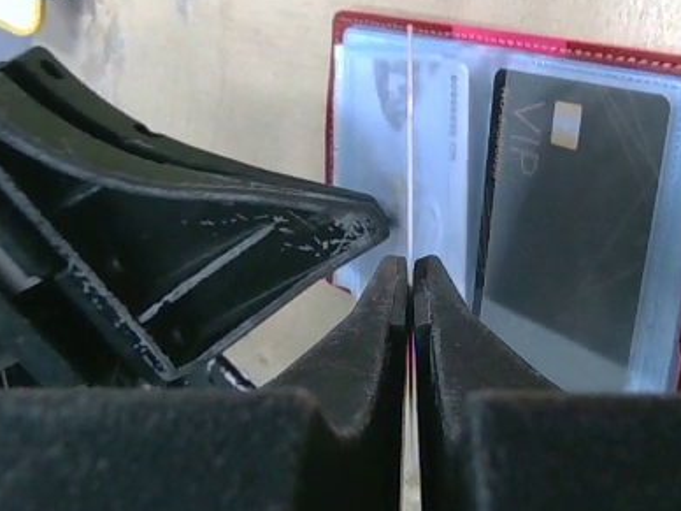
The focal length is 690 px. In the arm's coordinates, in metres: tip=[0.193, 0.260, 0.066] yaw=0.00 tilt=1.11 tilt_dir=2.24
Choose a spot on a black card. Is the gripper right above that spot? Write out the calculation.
Black card: at (574, 157)
Spot straight below the gripper: (550, 245)
Error right in the picture ≈ 0.008 m
Error up in the picture ≈ 0.023 m
Picture right, in the arm's axes = (cos(yaw), sin(yaw)) = (cos(0.00), sin(0.00)) = (1.000, 0.000)
Picture up, in the arm's axes = (-sin(yaw), cos(yaw)) = (0.000, 1.000)
Move = error right * picture right + error up * picture up = 0.008 * (1.000, 0.000) + 0.023 * (0.000, 1.000) = (0.008, 0.023) m
New position = tip + move = (0.193, 0.260) + (0.008, 0.023) = (0.201, 0.283) m
Distance to move = sqrt(0.008^2 + 0.023^2) = 0.024 m
Lined up (within 0.02 m)? 0.024 >= 0.02, so no
